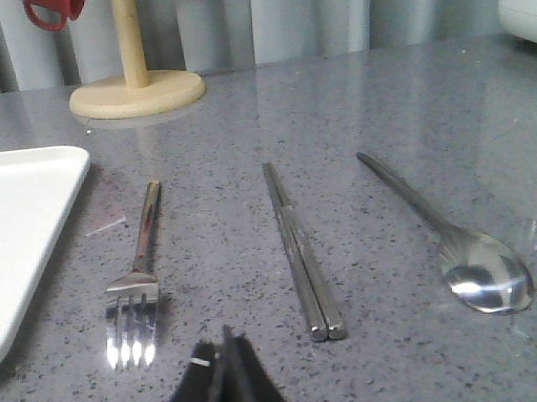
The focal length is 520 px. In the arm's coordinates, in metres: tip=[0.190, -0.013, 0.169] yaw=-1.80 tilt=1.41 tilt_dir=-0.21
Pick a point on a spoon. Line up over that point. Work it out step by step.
Spoon: at (459, 251)
Spot straight below the gripper: below the picture
Error right in the picture ≈ 0.109 m
Error up in the picture ≈ 0.135 m
Picture right, in the arm's axes = (cos(yaw), sin(yaw)) = (cos(-1.80), sin(-1.80)) = (-0.227, -0.974)
Picture up, in the arm's axes = (-sin(yaw), cos(yaw)) = (0.974, -0.227)
Move = error right × picture right + error up × picture up = 0.109 × (-0.227, -0.974) + 0.135 × (0.974, -0.227) = (0.107, -0.137) m
New position = tip + move = (0.190, -0.013) + (0.107, -0.137) = (0.297, -0.150) m
Length of the move = √(0.107² + (-0.137)²) = 0.174 m
Lined up before the move (within 0.02 m)? 0.174 ≥ 0.02, so no
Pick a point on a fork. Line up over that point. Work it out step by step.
Fork: at (137, 275)
Spot straight below the gripper: below the picture
Error right in the picture ≈ -0.052 m
Error up in the picture ≈ 0.135 m
Picture right, in the arm's axes = (cos(yaw), sin(yaw)) = (cos(-1.80), sin(-1.80)) = (-0.227, -0.974)
Picture up, in the arm's axes = (-sin(yaw), cos(yaw)) = (0.974, -0.227)
Move = error right × picture right + error up × picture up = -0.052 × (-0.227, -0.974) + 0.135 × (0.974, -0.227) = (0.143, 0.020) m
New position = tip + move = (0.190, -0.013) + (0.143, 0.020) = (0.333, 0.007) m
Length of the move = √(0.143² + 0.020²) = 0.144 m
Lined up before the move (within 0.02 m)? 0.144 ≥ 0.02, so no
